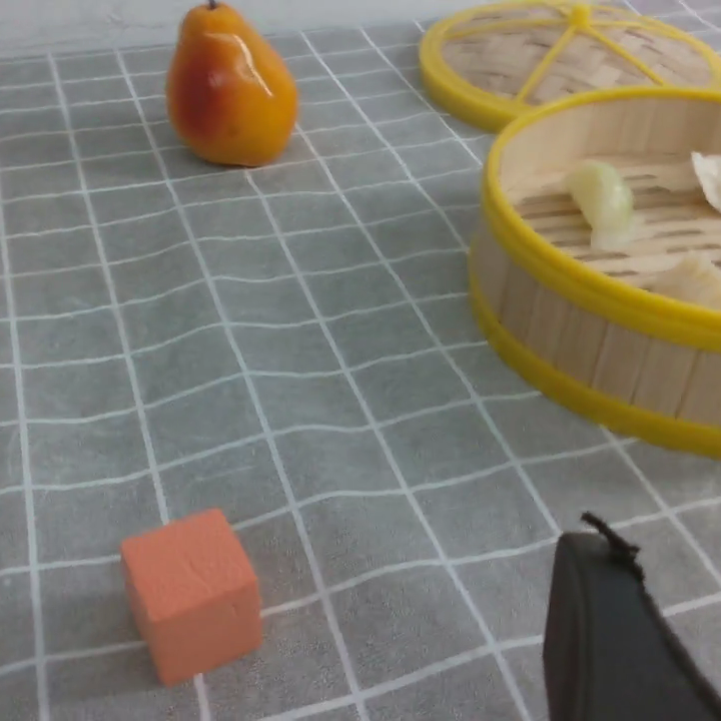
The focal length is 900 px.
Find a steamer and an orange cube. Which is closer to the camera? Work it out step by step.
Steamer: pixel (706, 371), depth ~ 35.4 cm
Orange cube: pixel (190, 594), depth ~ 27.6 cm
Depths: 27.6 < 35.4
Closer to the camera: orange cube
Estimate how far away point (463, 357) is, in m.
0.423
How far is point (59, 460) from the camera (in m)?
0.365
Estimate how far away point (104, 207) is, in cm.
51.7
